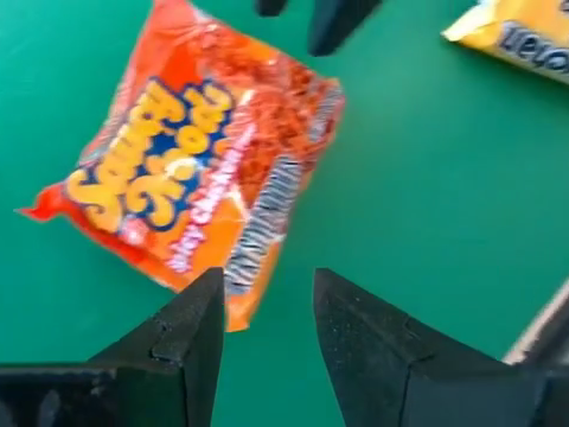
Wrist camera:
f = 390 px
[request] Tell me how much farther the gripper must advance to line up with the orange Maruchan packet near 185,183. Use millimeters. Number only.
[reply] 70
[request] Would the tool's pointing direction hit within 16 millimeters of the orange Maruchan packet near 185,183? True or false?
[reply] false
[request] The yellow packet near 548,34: offset from the fingertips, in the hand frame? Use millimeters. Number only. Count right and up and forward as positive.
[reply] [+159, +78, +131]
